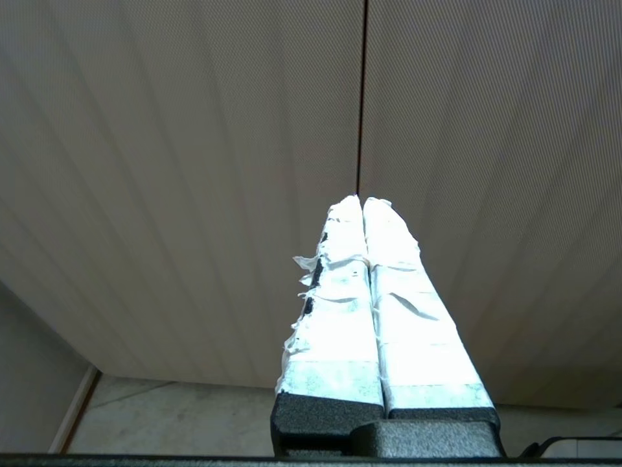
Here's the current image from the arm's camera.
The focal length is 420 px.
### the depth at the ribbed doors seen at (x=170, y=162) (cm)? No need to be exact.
34 cm

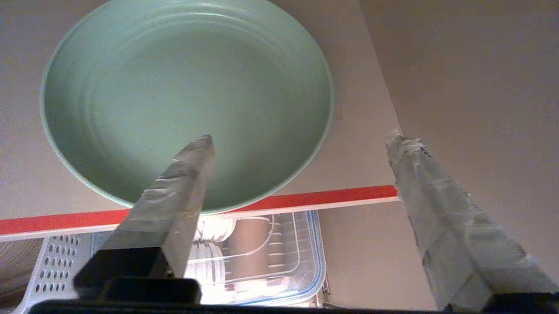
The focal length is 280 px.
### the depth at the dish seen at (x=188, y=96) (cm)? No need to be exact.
23 cm

